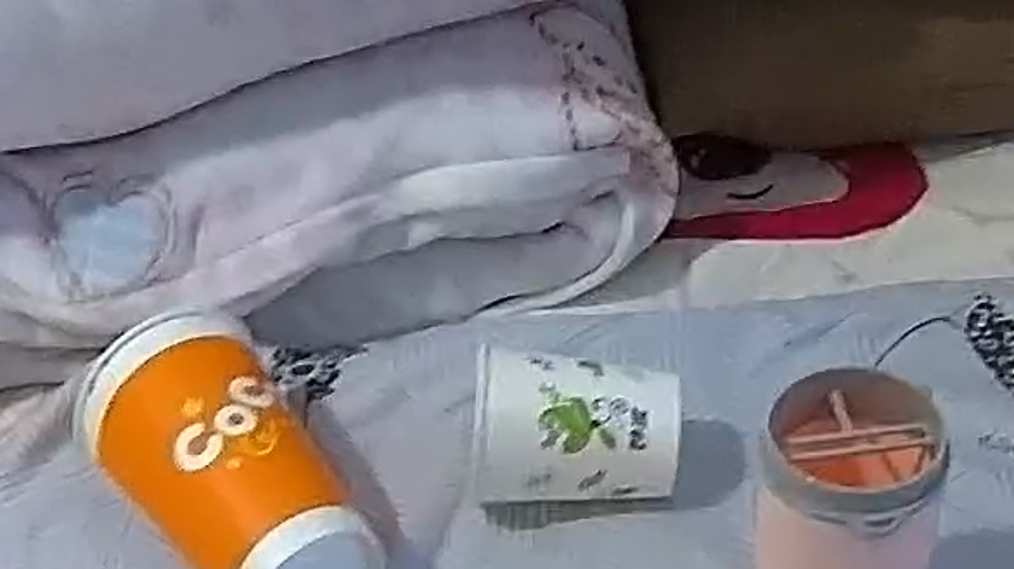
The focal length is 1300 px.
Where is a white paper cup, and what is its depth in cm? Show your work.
Position in the image: (566, 429)
Edge pixels: (476, 425), (679, 425)
Size in the image = 679 − 476 = 203 px
Actual size ≈ 8.0 cm
Distance from the camera = focal length × actual size ÷ size in the image = 1300 × 8.0 ÷ 203 = 51.2 cm
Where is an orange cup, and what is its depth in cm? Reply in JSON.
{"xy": [180, 414], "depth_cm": 49.1}
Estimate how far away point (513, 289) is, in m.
0.65
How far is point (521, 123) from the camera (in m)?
0.60
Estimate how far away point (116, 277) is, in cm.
59.2
